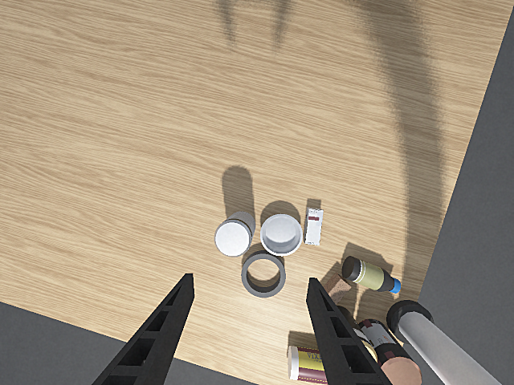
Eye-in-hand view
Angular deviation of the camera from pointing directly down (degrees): 4
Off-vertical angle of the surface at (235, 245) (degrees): 90
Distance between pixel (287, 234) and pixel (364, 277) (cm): 17.2
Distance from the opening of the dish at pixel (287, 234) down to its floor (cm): 2.4
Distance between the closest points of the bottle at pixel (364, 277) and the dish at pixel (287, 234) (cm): 11.2
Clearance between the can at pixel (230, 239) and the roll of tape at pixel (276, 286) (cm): 3.6
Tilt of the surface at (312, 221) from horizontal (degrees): 0
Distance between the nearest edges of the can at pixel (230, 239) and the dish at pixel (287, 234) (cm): 1.2
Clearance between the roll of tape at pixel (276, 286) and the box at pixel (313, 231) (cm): 6.6
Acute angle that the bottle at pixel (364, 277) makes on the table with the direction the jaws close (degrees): 19
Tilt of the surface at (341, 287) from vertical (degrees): 90
